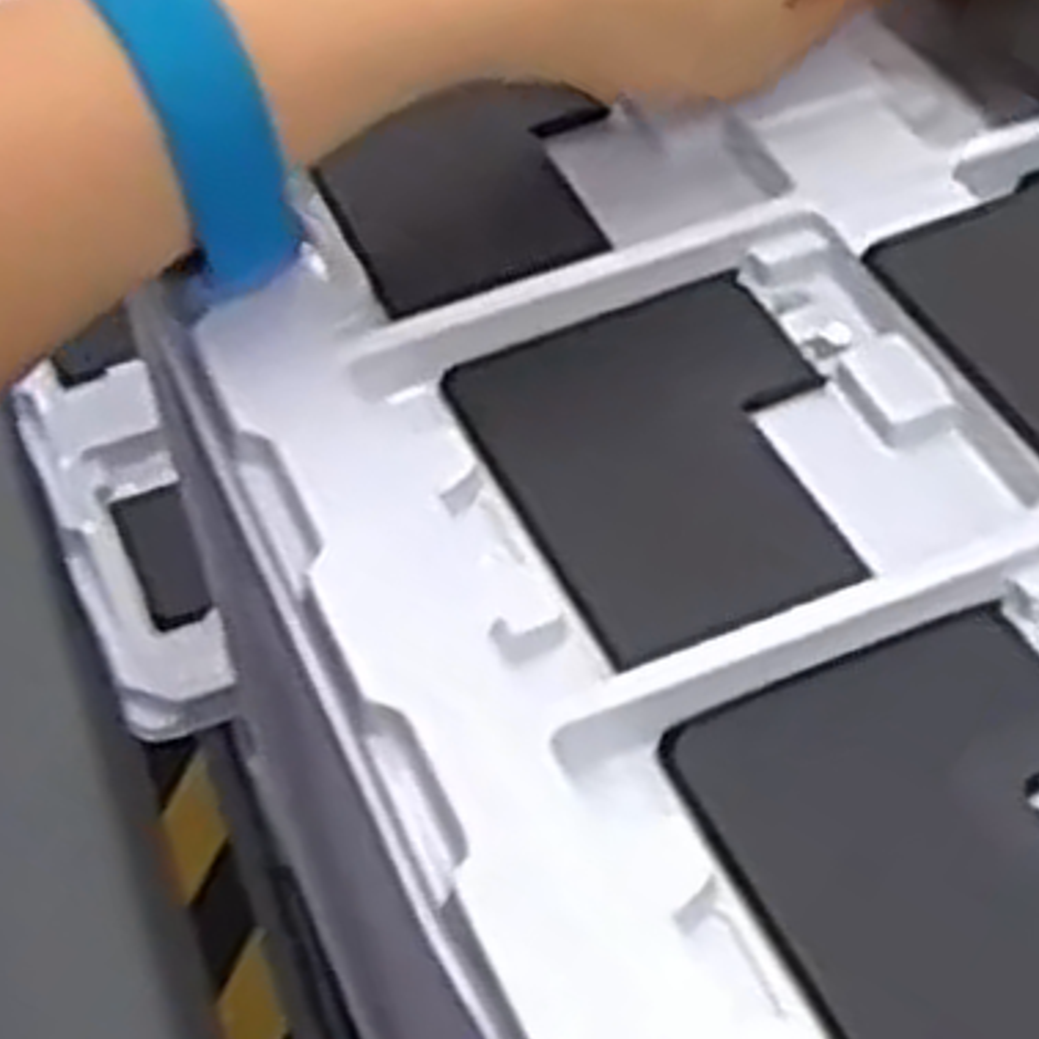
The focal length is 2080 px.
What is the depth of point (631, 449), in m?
0.373
